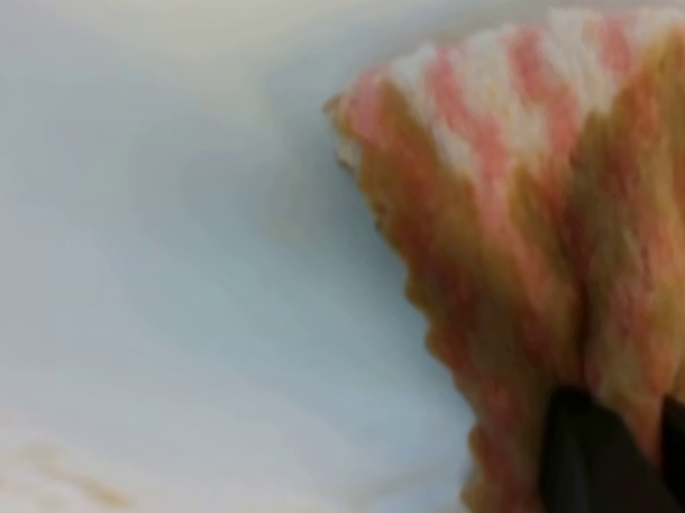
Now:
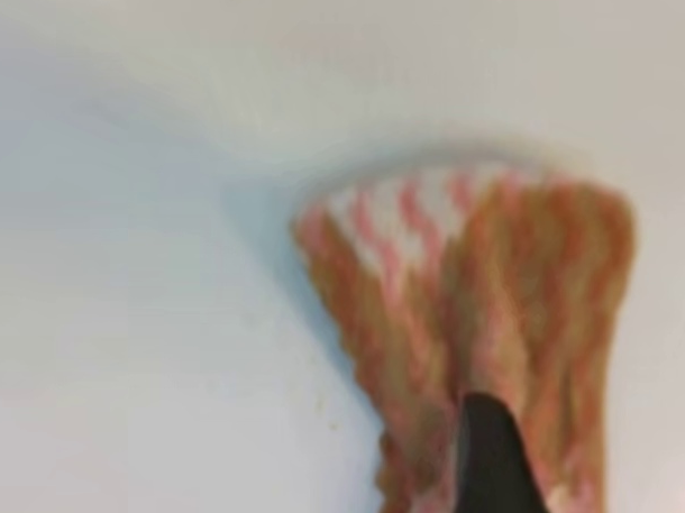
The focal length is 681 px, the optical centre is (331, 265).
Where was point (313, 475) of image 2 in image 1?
out of view
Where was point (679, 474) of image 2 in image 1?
out of view
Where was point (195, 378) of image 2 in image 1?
out of view
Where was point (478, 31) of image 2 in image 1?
out of view
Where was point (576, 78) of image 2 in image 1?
out of view
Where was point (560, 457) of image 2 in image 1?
out of view
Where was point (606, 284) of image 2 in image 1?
out of view
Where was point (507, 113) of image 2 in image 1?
out of view
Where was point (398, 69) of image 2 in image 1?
out of view
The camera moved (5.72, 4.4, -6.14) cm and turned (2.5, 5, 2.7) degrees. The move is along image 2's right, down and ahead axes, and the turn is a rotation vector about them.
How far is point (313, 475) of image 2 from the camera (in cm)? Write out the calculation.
In image 1: out of view, so can't triangulate
Depth by eye ≈ 20.0 cm
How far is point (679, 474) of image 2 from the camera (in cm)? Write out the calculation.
In image 1: out of view, so can't triangulate
Depth by eye ≈ 20.9 cm
